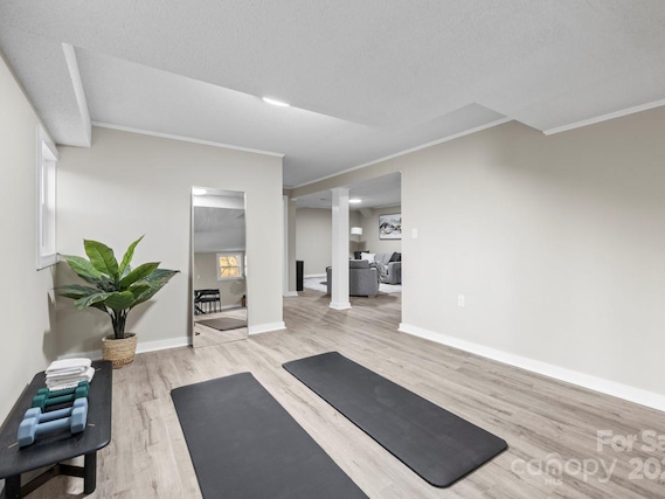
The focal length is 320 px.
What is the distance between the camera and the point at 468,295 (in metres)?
3.50

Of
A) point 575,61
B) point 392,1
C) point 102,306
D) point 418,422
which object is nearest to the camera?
point 392,1

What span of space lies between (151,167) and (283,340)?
2.47 metres

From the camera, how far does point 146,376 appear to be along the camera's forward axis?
290 cm

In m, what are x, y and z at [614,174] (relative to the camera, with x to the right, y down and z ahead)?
(2.22, -0.59, 2.44)

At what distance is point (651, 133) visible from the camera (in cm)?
225

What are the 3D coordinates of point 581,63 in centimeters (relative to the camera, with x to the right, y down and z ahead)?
(138, -102, 172)

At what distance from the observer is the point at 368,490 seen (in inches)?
60.3

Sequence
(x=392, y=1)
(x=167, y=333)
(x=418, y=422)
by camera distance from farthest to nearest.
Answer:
1. (x=167, y=333)
2. (x=418, y=422)
3. (x=392, y=1)

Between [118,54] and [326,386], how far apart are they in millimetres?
2565

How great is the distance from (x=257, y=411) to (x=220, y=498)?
2.47 feet

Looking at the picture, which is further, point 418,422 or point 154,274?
point 154,274

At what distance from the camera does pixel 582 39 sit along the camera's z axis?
1.51 meters

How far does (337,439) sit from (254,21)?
7.44 feet

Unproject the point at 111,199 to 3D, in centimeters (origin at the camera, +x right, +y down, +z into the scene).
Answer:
(-229, -52, 343)

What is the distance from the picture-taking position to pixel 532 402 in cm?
233

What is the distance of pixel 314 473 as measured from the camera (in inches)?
65.0

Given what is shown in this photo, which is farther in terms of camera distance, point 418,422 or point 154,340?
point 154,340

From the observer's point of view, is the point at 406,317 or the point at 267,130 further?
the point at 406,317

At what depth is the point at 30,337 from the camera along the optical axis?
232cm

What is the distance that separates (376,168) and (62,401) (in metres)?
4.19

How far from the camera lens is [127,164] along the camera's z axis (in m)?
3.50

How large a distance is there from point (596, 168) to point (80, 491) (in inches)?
155
